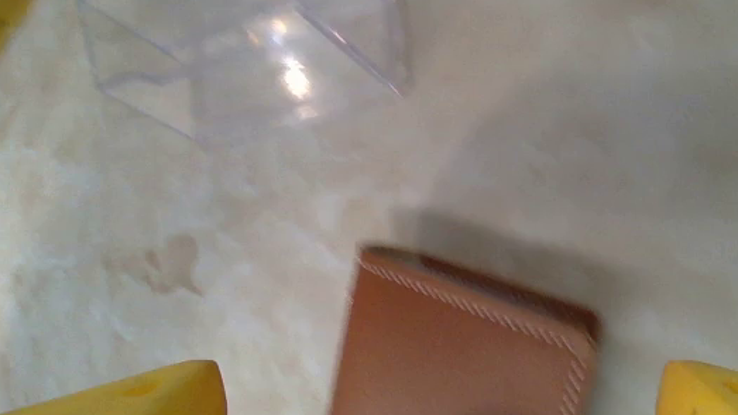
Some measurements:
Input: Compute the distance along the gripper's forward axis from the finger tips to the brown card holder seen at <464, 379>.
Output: About 1.6 in.
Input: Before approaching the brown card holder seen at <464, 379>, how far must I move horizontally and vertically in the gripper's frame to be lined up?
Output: Right by 0.2 in; down by 1.5 in.
